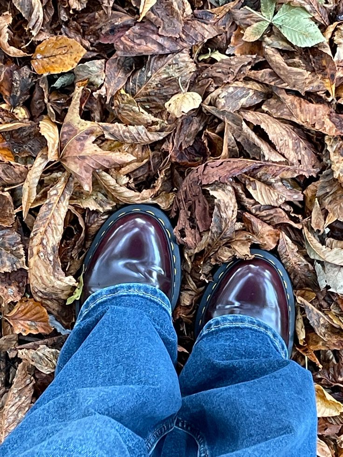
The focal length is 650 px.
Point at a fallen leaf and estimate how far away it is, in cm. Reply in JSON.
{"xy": [48, 246], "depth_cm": 69.5}
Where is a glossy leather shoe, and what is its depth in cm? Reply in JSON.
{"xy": [133, 253], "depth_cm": 71.5}
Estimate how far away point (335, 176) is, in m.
0.696
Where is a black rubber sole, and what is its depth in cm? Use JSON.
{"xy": [168, 234], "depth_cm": 72.4}
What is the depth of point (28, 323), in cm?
72.2
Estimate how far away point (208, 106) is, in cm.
70.0
